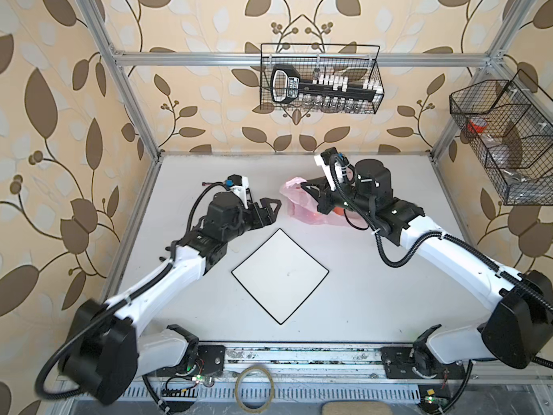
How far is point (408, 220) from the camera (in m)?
0.561
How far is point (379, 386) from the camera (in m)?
0.722
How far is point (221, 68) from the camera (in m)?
0.981
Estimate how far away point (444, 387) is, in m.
0.718
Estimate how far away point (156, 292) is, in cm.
48.1
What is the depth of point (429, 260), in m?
0.532
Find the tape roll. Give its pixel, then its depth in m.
(243, 373), 0.704 m
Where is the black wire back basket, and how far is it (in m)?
(299, 79), 0.840 m
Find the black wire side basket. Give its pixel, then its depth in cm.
(533, 153), 74.3 cm
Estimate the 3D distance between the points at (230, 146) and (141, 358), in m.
0.882
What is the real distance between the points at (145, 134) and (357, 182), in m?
0.925
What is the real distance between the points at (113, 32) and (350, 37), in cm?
72.1
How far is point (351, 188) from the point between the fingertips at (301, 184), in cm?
14.2
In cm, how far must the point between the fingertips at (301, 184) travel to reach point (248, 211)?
15.3
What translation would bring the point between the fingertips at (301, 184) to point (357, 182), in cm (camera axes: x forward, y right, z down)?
-15.4, 10.3, -0.3
